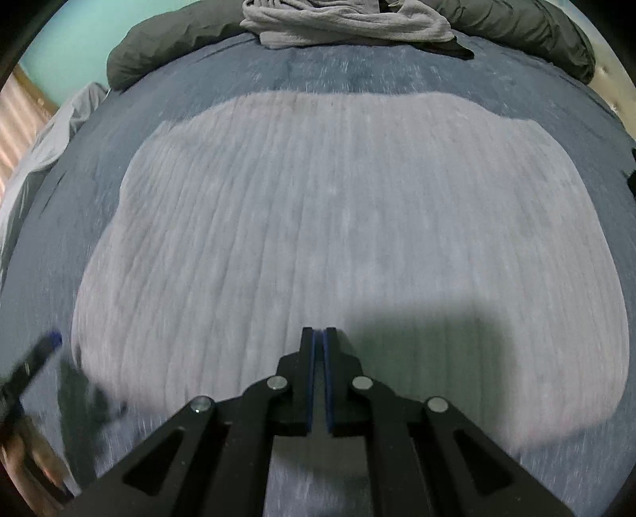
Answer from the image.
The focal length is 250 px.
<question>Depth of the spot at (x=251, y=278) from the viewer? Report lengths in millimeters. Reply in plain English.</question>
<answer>The spot at (x=251, y=278) sits about 125 mm away.</answer>
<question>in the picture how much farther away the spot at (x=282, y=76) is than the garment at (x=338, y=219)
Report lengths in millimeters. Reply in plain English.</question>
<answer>The spot at (x=282, y=76) is 116 mm farther back.</answer>
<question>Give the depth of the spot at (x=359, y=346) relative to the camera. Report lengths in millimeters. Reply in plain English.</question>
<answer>That's 112 mm.</answer>
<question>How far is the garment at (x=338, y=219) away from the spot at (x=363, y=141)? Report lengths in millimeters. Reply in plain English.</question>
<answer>roughly 67 mm</answer>
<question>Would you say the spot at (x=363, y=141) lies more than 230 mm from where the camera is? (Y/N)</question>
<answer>N.</answer>
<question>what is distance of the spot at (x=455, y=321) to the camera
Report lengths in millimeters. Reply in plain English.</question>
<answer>Close to 110 mm.</answer>
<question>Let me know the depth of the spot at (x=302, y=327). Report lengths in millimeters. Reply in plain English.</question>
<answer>Around 116 mm.</answer>
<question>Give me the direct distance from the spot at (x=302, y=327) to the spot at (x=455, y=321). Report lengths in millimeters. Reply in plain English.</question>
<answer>Roughly 78 mm.</answer>
